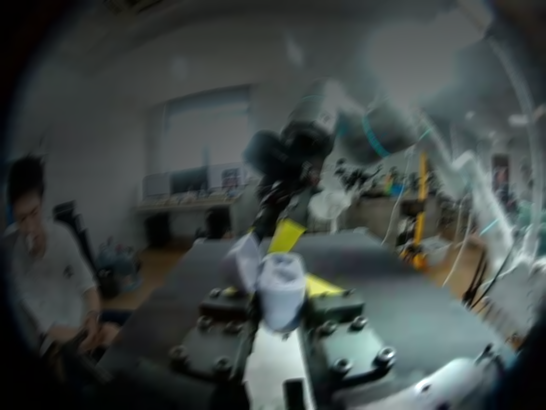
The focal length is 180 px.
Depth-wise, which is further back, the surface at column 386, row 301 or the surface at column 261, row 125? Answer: The surface at column 261, row 125.
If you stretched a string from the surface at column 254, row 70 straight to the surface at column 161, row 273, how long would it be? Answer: 9.8ft.
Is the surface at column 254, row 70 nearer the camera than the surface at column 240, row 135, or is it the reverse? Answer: The surface at column 254, row 70.
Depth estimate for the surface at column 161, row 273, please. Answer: 5.5ft.
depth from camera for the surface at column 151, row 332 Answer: 0.7ft.
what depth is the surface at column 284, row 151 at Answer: 0.8ft.
